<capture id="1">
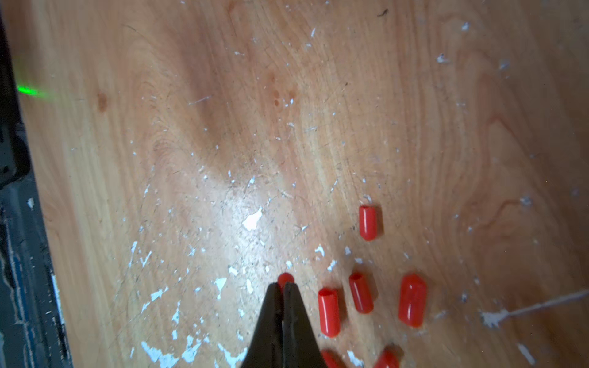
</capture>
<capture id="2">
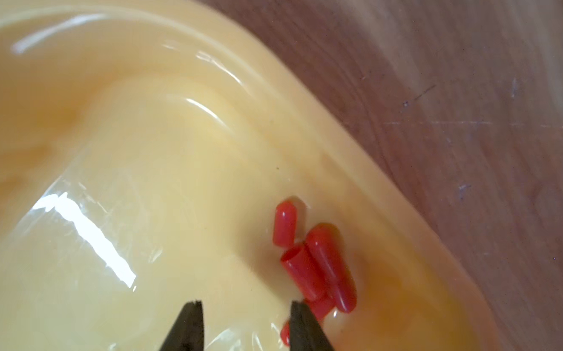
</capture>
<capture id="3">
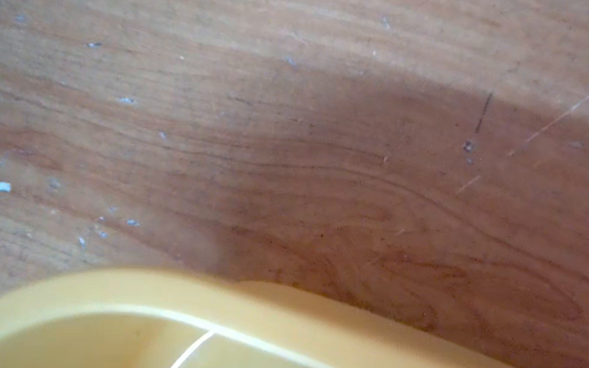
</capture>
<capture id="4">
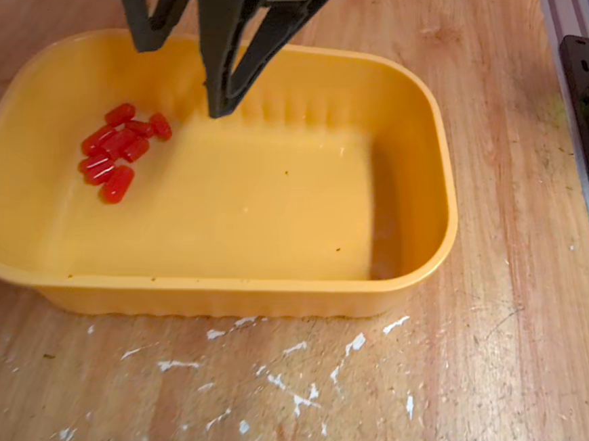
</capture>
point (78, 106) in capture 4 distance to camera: 315 millimetres
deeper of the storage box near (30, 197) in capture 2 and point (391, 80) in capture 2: Point (391, 80) in capture 2
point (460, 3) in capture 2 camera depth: 131 millimetres
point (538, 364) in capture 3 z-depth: 101 millimetres
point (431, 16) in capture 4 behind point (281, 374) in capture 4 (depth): 182 millimetres
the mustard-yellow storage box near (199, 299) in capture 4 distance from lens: 242 millimetres
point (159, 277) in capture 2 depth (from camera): 126 millimetres
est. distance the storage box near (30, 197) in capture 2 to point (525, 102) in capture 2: 225 millimetres
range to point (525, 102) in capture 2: 149 millimetres
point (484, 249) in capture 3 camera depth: 106 millimetres
